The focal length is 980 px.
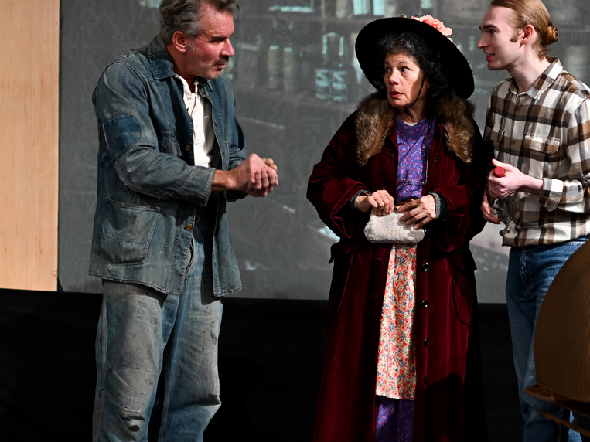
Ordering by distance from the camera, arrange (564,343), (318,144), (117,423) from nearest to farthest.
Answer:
1. (564,343)
2. (117,423)
3. (318,144)

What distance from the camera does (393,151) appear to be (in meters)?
3.12

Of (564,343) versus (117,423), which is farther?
(117,423)

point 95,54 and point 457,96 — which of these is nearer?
point 457,96

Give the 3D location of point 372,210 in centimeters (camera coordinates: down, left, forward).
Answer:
(-3, -24, 304)

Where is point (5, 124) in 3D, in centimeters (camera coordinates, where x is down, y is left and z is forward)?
(-43, 127, 440)

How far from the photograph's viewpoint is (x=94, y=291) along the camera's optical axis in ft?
14.3

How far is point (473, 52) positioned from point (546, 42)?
1.33 metres

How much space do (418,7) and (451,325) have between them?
182cm

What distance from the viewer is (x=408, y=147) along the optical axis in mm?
3120

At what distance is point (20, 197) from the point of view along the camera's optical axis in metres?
4.41

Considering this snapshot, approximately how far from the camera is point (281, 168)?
439 cm

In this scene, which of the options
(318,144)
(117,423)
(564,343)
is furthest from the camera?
(318,144)

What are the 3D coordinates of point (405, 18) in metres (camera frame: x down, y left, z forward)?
(-0.65, -0.35, 3.10)

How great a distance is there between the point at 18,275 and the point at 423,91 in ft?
7.20

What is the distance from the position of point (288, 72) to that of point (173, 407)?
1844 mm

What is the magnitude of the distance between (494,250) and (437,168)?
1405 millimetres

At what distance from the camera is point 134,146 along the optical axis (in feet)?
9.36

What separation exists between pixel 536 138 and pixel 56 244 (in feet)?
7.69

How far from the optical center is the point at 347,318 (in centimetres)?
311

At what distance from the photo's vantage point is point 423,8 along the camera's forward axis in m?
4.34

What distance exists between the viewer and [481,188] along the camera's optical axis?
3.11m

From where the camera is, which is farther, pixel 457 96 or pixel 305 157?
pixel 305 157
